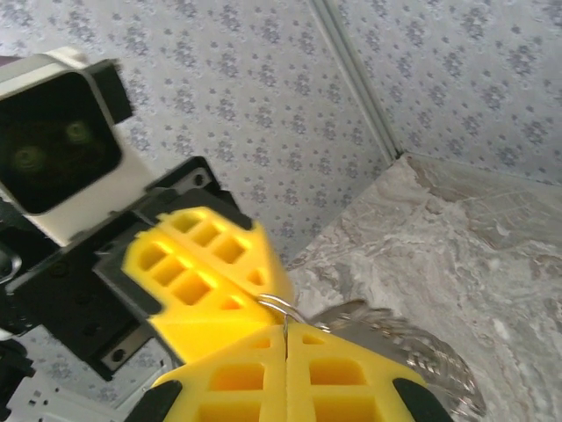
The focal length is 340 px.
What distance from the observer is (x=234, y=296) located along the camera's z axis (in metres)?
0.11

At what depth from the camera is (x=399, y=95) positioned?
0.76 meters

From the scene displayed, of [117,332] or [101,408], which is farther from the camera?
[101,408]

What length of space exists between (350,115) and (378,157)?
0.15m

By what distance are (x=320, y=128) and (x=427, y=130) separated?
241mm

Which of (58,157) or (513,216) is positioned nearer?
(58,157)

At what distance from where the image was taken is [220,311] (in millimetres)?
105

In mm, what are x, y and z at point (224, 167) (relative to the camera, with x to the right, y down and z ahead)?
(-127, -96, 753)

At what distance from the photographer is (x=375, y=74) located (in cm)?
77.3

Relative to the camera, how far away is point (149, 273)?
117mm

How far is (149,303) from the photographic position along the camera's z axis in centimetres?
10.9

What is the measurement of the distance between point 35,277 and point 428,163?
816 mm

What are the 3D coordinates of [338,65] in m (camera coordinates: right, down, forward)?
(0.131, -0.338, 0.793)

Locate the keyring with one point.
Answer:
(283, 307)

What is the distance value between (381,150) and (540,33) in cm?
48.7

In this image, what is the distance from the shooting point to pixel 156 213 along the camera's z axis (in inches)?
5.52

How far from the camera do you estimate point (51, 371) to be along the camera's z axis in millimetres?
729
